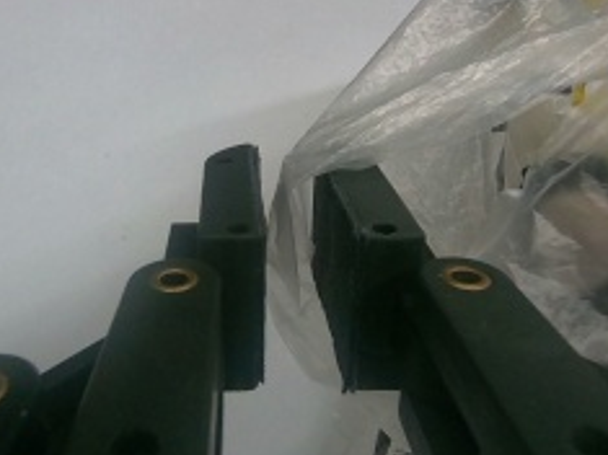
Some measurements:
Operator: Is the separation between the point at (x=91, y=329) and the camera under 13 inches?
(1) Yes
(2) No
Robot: 1
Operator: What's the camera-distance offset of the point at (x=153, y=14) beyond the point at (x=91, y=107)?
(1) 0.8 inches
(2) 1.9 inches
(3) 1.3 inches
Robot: 2
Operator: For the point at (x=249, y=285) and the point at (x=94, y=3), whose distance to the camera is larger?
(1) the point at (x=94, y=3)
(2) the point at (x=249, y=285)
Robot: 1
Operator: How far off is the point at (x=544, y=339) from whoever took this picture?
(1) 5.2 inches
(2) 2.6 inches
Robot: 2
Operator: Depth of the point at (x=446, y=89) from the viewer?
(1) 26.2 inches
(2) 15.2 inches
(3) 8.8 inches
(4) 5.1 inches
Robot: 4
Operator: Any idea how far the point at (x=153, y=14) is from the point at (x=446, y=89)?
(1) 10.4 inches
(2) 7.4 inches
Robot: 2
